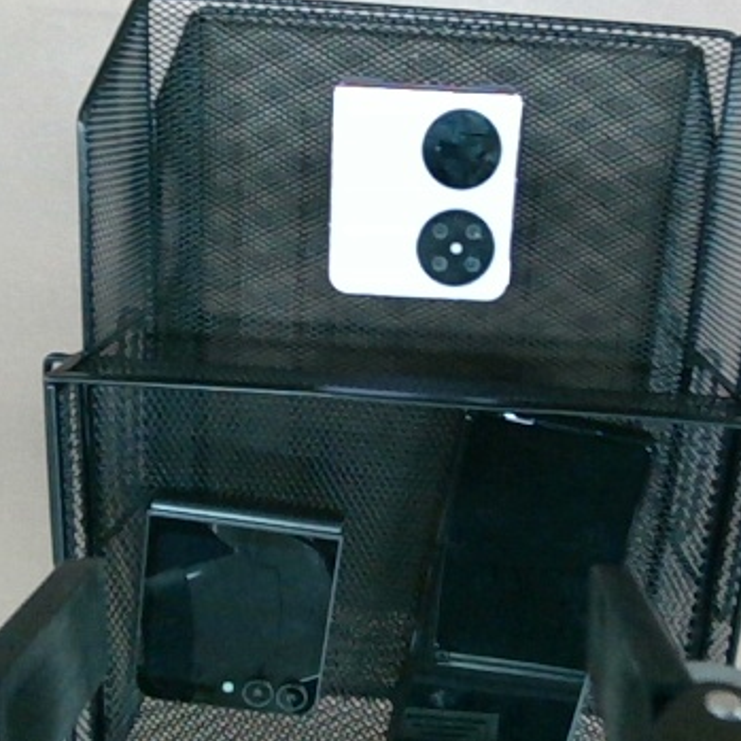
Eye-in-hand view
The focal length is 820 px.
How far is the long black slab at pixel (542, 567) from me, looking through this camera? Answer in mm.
327 mm

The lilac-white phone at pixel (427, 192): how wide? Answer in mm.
74 mm

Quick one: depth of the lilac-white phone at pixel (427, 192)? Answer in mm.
331 mm

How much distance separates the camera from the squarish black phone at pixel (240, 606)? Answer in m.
0.307 m

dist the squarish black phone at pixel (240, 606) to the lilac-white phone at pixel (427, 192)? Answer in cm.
17.5 cm

